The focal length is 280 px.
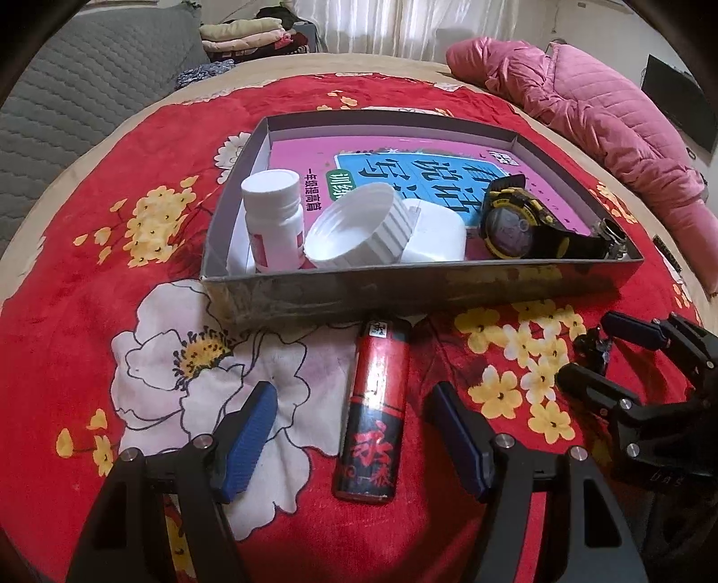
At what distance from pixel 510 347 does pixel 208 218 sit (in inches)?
7.95

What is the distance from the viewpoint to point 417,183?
19.0 centimetres

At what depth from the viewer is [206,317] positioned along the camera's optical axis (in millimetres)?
115

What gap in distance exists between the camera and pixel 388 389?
105 mm

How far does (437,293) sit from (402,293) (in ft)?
0.057

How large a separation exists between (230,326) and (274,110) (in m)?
0.319

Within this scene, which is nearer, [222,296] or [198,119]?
[222,296]

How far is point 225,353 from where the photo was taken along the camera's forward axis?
0.111 metres

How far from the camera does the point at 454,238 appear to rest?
0.128 metres

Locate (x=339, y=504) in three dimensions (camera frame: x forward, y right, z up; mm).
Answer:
(82, -6, -68)

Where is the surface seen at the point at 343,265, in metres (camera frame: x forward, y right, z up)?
(0.106, -0.005, 0.019)

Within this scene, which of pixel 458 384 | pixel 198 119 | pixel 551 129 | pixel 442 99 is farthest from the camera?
pixel 551 129

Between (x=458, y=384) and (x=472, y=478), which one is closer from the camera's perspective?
(x=472, y=478)

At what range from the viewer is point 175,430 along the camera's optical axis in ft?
0.273

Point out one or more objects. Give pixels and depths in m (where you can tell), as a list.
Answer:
- white ribbed lid [360,229]
- shallow grey box [403,286]: 0.110 m
- pink quilted jacket [606,113]
- white pill bottle [273,220]: 0.105 m
- grey quilted headboard [67,99]

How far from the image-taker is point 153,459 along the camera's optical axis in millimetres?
62

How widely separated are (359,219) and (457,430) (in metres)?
0.098

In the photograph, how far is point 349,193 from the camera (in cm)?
13.0
